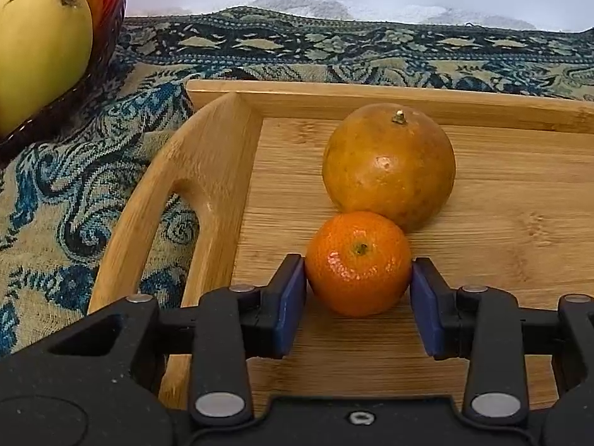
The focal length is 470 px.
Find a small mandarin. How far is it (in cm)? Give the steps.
Pixel: (358, 265)
Opposite edges: (349, 212), (370, 316)
Span in pixels = sqrt((370 - 349)**2 + (316 - 212)**2) = 106 px
Physical span ~ 3.6 cm
Depth = focal length * physical span / span in pixels = 470 * 3.6 / 106 = 16.0 cm
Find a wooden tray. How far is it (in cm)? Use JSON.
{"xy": [553, 211], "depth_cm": 20.9}
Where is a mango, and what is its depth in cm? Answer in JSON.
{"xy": [35, 50], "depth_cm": 20.3}
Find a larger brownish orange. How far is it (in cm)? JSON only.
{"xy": [390, 165], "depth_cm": 16.9}
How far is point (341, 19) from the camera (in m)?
0.445
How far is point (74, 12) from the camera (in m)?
0.214
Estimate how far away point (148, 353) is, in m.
0.080
